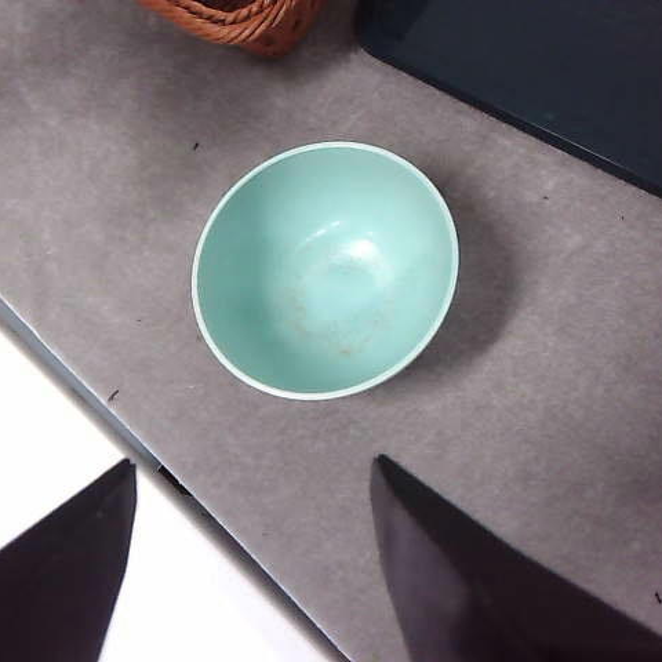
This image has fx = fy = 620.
**How wide must the gripper open to fit around the bowl (metres)? No need to be exact. Format: JSON**
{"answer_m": 0.12}

